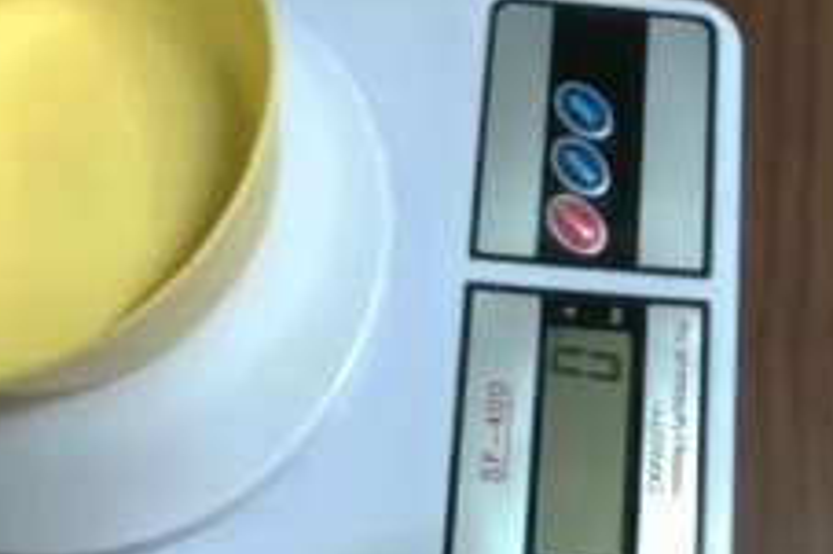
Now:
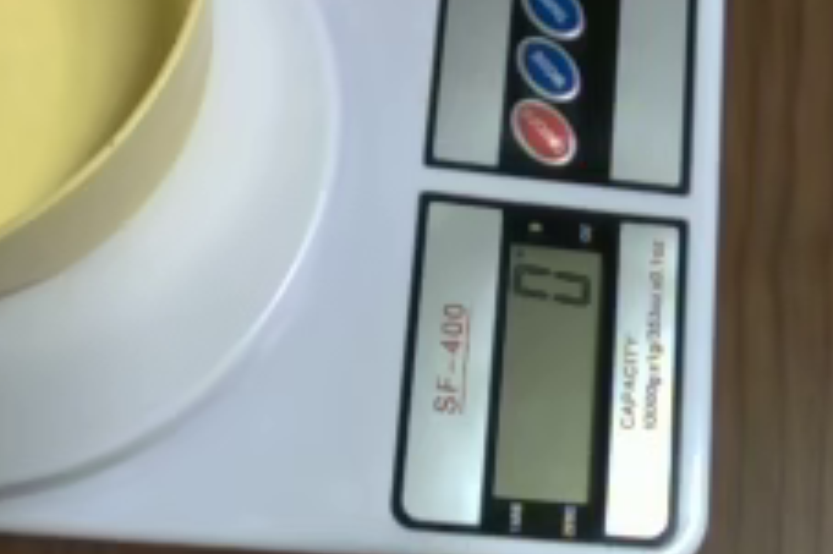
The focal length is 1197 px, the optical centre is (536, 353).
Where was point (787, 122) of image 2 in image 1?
[803, 205]
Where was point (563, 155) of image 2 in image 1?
[594, 245]
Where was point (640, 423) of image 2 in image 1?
[667, 488]
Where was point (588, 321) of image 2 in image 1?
[620, 395]
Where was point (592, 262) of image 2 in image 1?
[622, 341]
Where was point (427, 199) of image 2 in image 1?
[472, 288]
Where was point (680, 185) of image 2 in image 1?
[702, 268]
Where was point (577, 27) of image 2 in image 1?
[606, 127]
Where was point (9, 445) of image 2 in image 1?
[106, 517]
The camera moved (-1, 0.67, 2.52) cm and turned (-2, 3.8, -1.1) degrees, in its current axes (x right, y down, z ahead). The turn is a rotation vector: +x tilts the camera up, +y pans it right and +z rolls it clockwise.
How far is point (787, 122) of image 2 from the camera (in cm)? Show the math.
In image 1: (803, 205)
Lens distortion: small
Corrected for the turn = (803, 205) rotated by (2, -3.8, 1.1) degrees = (725, 169)
Shift in x = 725 − 787 = -62 px
Pixels from centre = 725 − 536 = 189 px
Depth = (focal length × move right − pixels from centre × move ahead) ÷ shift = (1197 × (-1) − 189 × 2.52) ÷ (-62) = (-1197 − 476.28) ÷ (-62) = -1673.28 ÷ (-62) = 27.0 cm
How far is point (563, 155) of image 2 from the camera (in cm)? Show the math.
In image 1: (594, 245)
Lens distortion: small
Corrected for the turn = (594, 245) rotated by (2, -3.8, 1.1) degrees = (517, 203)
Shift in y = 203 − 155 = 48 px
Pixels from centre = 203 − 353 = -150 px
Depth = (focal length × move down − pixels from centre × move ahead) ÷ shift = (1197 × 0.67 − (-150) × 2.52) ÷ 48 = (801.99 − (-378)) ÷ 48 = 1179.99 ÷ 48 = 24.6 cm
